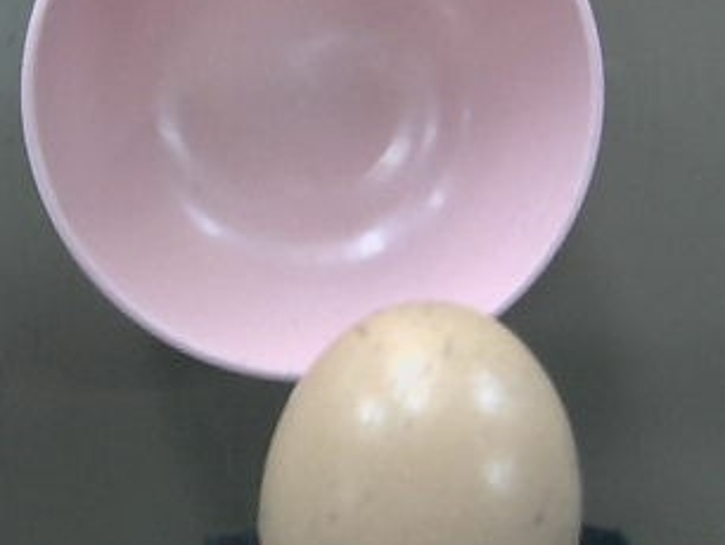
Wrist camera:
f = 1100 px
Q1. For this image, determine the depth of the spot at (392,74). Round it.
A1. 30cm

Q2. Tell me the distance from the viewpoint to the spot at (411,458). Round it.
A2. 14cm

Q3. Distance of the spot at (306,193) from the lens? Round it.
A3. 30cm

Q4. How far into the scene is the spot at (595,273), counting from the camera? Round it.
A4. 32cm

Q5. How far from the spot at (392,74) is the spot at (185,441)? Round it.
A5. 12cm

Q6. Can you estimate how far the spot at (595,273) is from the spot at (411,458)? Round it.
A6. 20cm

